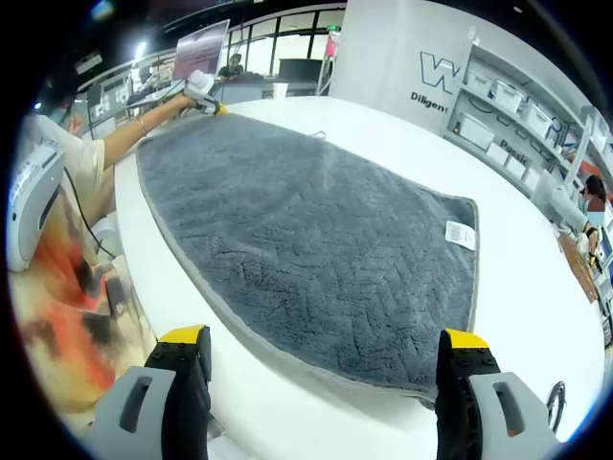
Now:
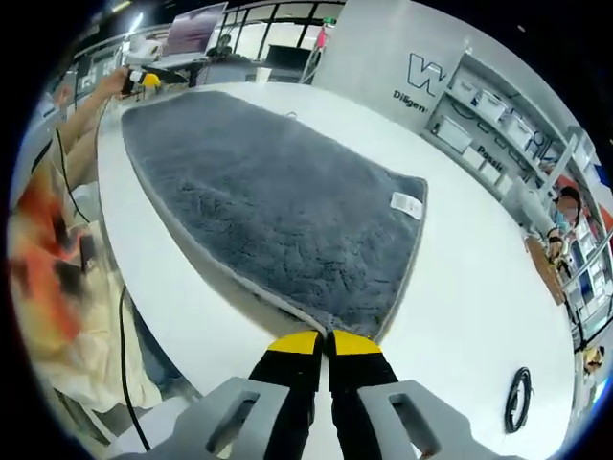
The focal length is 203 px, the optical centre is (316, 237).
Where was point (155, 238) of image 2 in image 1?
[195, 303]
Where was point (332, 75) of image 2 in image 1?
[348, 83]
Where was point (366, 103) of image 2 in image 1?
[385, 109]
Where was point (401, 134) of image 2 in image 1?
[430, 141]
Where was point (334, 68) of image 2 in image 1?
[349, 76]
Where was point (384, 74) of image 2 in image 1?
[399, 77]
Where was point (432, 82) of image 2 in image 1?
[447, 79]
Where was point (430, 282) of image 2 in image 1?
[483, 317]
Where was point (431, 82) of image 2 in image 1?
[446, 80]
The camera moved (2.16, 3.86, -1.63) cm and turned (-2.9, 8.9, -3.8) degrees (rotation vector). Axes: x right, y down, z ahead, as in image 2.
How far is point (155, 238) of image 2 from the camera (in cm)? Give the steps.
Match in image 1: (195, 303)
Lens distortion: too large to triangulate
Depth by eye ≈ 13.8 cm
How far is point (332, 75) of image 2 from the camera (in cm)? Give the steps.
Match in image 1: (348, 83)
Lens distortion: too large to triangulate
Depth by eye ≈ 213.1 cm
